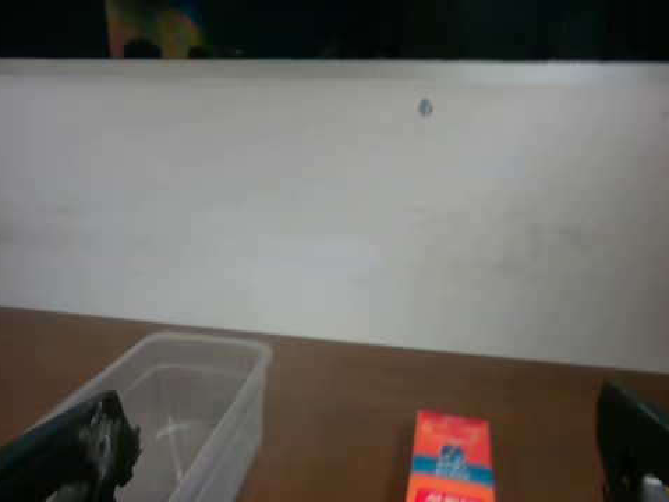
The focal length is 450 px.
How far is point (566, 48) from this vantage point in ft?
1.739

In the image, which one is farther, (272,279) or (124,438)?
(272,279)

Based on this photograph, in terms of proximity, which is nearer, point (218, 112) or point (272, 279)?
point (218, 112)

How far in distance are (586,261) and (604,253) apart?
0.024 meters

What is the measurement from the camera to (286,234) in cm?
63.9

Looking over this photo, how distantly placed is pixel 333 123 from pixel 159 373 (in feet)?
1.182

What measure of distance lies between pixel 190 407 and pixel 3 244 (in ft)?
1.607

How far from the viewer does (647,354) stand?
1.950 ft

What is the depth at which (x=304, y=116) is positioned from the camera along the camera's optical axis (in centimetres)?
58.8

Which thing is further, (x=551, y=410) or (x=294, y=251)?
(x=294, y=251)

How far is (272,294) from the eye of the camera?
670 millimetres

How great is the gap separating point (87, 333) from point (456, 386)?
53.4 cm

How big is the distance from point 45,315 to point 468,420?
66.7 cm

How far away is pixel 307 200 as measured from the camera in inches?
24.37

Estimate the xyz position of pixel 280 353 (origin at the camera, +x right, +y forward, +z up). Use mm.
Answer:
(-75, 634, -143)

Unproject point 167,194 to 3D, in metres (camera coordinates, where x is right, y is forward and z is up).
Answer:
(-0.239, 0.653, 0.081)

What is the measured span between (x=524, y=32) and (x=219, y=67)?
38.4 cm

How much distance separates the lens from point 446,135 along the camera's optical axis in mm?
564

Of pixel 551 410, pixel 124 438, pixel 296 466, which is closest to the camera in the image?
pixel 124 438

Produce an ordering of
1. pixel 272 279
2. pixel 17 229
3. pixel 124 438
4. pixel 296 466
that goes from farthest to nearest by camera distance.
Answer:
pixel 17 229
pixel 272 279
pixel 296 466
pixel 124 438

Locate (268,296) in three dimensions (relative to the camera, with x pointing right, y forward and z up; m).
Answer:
(-0.097, 0.672, -0.067)

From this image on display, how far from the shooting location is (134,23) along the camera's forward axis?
24.32 inches

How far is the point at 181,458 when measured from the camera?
43.6cm
